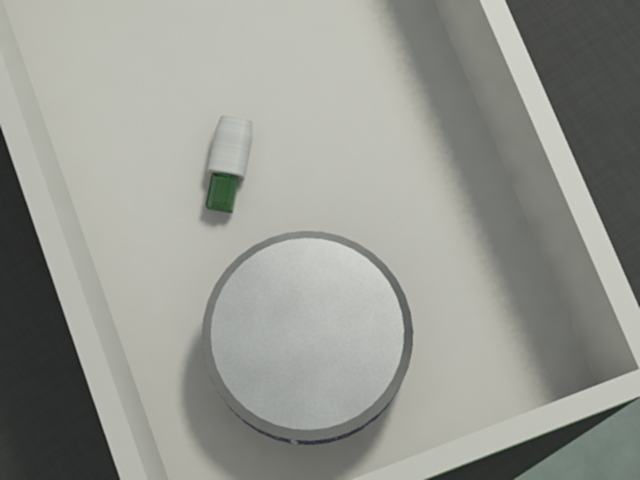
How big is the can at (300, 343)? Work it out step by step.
Actual span ≈ 8.4 cm
Endpoints: (233, 411), (382, 262)
Apparent span = sqrt((382 - 233)^2 + (411 - 262)^2) = 211 px
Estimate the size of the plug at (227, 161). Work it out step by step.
Actual span ≈ 4.2 cm
Endpoints: (218, 210), (237, 117)
Apparent span = sqrt((237 - 218)^2 + (210 - 117)^2) = 95 px
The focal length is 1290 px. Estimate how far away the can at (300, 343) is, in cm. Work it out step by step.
Depth = focal length * actual span / apparent span = 1290 * 8.4 / 211 = 51.4 cm
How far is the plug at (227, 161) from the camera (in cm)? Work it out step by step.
Depth = focal length * actual span / apparent span = 1290 * 4.2 / 95 = 57.0 cm
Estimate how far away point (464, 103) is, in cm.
57.2
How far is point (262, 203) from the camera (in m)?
0.562
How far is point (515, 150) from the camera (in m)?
0.536
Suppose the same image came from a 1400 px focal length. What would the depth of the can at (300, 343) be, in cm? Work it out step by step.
Depth = focal length * actual span / apparent span = 1400 * 8.4 / 211 = 55.7 cm
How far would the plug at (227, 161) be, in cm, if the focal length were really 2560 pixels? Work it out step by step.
Depth = focal length * actual span / apparent span = 2560 * 4.2 / 95 = 113.2 cm
